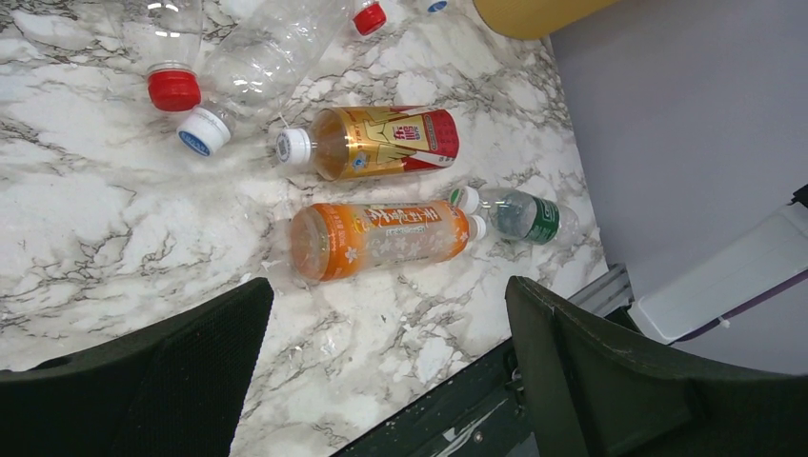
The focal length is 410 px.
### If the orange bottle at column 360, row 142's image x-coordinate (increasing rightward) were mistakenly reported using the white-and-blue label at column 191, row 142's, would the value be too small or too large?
too small

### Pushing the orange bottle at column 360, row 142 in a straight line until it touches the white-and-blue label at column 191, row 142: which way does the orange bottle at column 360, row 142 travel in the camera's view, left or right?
left

